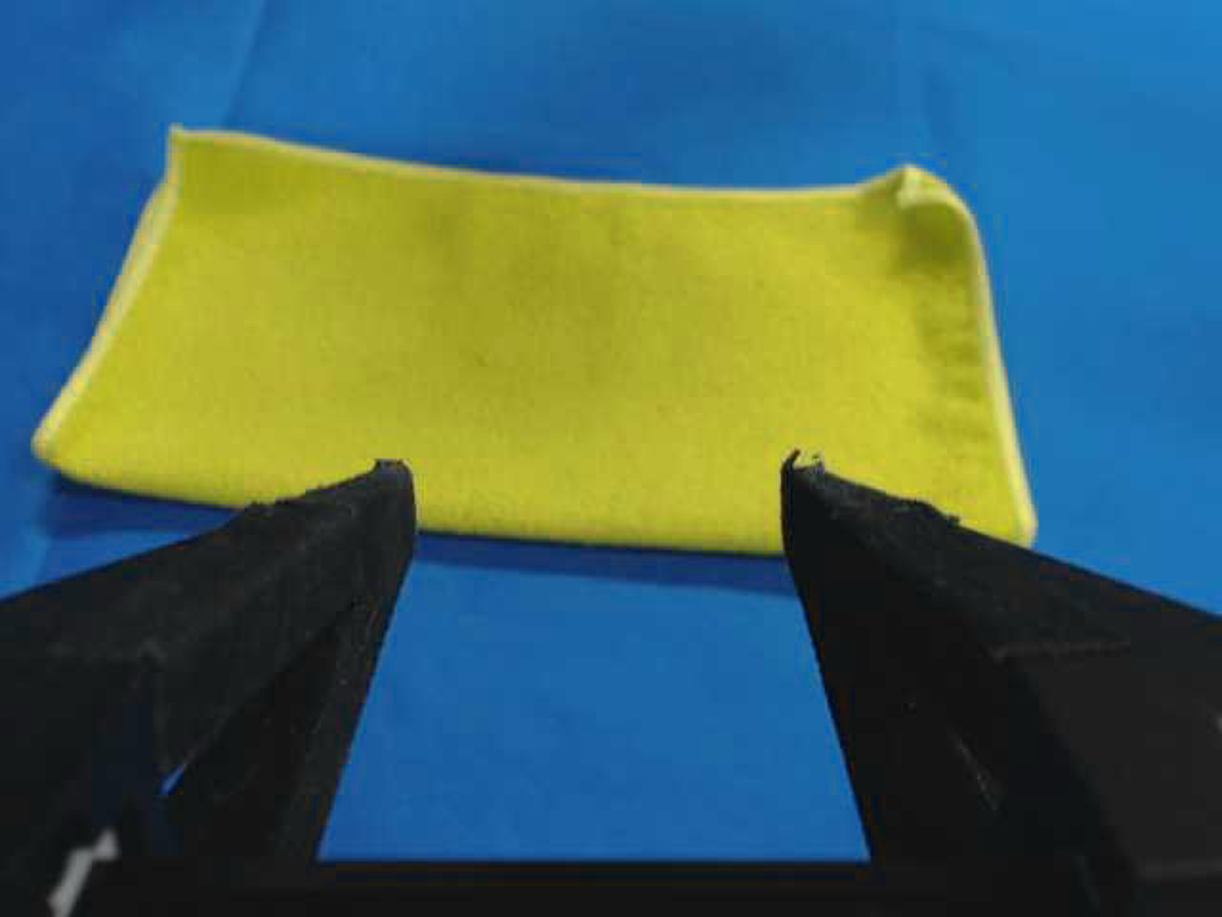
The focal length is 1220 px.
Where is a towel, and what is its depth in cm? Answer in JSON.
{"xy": [596, 362], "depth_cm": 37.3}
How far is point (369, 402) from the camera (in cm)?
36.6
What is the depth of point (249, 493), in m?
0.34
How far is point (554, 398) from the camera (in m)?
0.36
